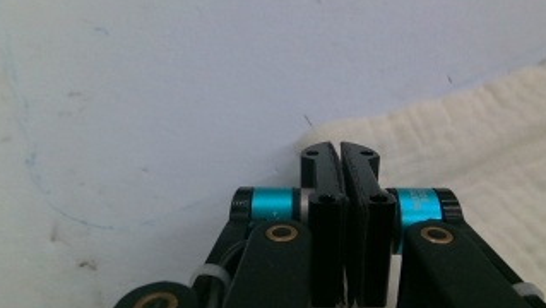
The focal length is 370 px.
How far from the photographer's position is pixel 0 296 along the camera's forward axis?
0.11 metres

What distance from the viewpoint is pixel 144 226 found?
4.62 inches

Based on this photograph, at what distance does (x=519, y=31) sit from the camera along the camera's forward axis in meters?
0.17

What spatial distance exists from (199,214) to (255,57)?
0.07 meters

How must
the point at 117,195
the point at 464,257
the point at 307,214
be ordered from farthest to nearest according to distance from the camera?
1. the point at 117,195
2. the point at 307,214
3. the point at 464,257

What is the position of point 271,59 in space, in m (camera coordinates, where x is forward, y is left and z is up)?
(0.157, 0.001, 0.040)

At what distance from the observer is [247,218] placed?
8.4cm

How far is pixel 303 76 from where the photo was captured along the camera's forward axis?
0.500 ft

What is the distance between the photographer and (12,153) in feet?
0.43

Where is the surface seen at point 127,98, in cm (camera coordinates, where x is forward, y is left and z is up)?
(14.4, 5.4, 2.1)

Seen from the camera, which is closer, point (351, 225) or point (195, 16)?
point (351, 225)

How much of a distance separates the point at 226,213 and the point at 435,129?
8.5cm

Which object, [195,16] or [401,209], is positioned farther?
[195,16]

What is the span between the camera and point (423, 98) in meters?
0.15

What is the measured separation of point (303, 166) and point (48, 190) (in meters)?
0.08

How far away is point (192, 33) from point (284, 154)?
7.2 cm

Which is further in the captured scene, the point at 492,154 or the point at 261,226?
the point at 492,154

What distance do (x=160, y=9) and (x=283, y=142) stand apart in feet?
0.29

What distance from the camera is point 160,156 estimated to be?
131mm

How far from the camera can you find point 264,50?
0.16m

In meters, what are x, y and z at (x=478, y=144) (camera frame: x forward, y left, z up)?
(0.137, -0.079, 0.004)

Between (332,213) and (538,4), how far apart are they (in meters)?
0.19

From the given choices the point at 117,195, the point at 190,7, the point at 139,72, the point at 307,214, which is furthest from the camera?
the point at 190,7
